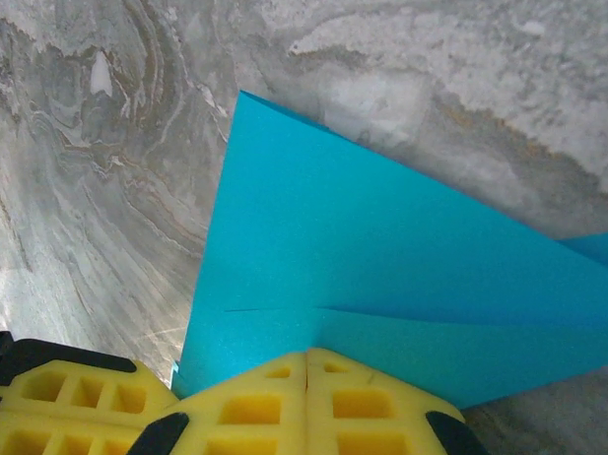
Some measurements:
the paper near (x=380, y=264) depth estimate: 3.1 inches
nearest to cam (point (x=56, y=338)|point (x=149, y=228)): point (x=149, y=228)
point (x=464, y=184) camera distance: 2.7 inches
